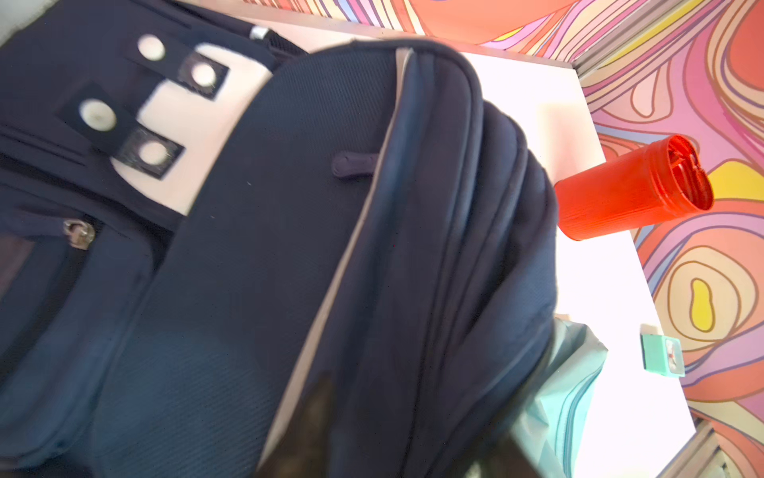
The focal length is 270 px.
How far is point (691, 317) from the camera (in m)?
0.517
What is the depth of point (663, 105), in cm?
52.0
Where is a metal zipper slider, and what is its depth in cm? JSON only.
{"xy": [80, 233], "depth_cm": 14.1}
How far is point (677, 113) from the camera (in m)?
0.503
